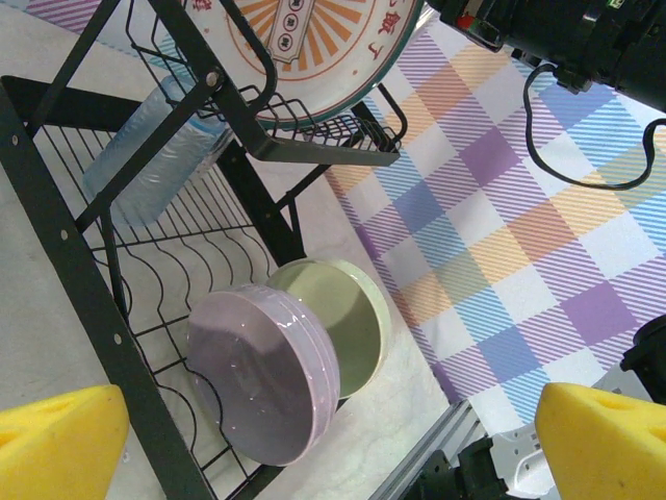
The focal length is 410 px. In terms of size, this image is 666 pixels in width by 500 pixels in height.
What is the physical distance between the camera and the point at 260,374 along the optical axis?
0.385 m

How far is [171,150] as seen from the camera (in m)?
0.360

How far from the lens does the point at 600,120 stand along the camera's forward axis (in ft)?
2.312

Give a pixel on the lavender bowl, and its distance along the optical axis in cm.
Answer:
(261, 369), 38.6 cm

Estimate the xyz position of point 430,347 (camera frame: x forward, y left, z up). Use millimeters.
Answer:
(883, -223, -207)

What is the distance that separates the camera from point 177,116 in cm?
25.5

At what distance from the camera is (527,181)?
777 millimetres

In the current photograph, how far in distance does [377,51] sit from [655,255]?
0.668 m

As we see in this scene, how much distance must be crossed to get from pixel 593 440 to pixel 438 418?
707 mm

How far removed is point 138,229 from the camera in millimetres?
423

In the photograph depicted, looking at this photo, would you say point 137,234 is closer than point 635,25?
No

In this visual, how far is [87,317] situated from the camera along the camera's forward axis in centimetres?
32.0

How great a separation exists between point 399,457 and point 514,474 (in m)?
0.171

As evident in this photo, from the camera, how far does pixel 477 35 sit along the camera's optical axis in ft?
0.666

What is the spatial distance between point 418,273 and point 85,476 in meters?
0.853

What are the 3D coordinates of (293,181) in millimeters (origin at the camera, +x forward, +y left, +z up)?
(791, 64, 134)

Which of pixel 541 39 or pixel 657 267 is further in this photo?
pixel 657 267

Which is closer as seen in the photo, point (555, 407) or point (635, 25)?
point (555, 407)
